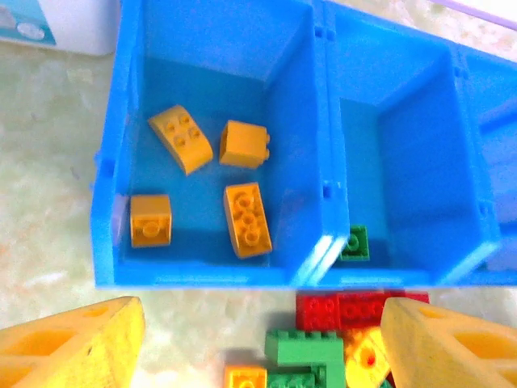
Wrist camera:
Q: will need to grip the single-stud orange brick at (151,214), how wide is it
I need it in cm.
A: 3.2 centimeters
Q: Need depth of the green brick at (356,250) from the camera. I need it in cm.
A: 30.4 centimeters
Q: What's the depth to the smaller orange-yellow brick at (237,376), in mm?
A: 261 millimeters
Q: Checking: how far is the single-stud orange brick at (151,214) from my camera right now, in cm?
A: 25.6 centimeters
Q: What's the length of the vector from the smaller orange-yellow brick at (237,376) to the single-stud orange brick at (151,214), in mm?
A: 151 millimeters
